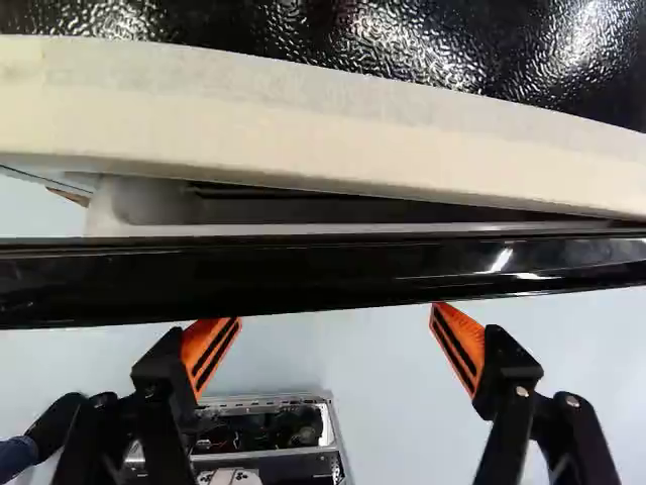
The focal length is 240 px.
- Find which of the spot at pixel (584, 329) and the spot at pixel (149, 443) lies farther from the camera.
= spot at pixel (584, 329)
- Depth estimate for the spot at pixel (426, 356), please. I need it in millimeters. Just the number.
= 972
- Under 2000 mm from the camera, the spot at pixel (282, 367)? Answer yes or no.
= Yes.
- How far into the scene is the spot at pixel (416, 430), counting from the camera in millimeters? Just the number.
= 967
